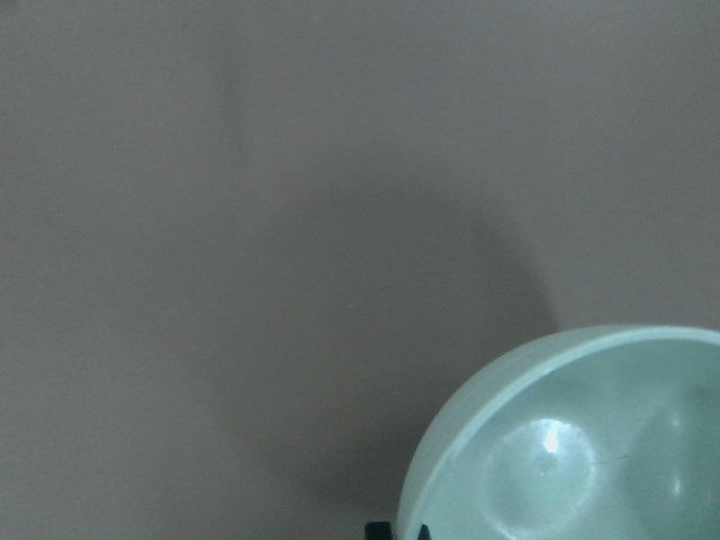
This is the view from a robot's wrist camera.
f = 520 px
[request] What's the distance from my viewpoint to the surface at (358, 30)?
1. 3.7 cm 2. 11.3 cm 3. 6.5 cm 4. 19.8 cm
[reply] 4. 19.8 cm
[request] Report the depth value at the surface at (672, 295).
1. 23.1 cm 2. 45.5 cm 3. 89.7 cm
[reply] 1. 23.1 cm
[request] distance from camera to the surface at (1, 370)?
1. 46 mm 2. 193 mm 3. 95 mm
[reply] 2. 193 mm
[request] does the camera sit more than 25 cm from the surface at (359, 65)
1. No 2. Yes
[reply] 1. No
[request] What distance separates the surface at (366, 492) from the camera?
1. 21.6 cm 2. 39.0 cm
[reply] 1. 21.6 cm
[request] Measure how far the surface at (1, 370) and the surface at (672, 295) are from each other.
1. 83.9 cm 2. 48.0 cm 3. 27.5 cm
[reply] 3. 27.5 cm
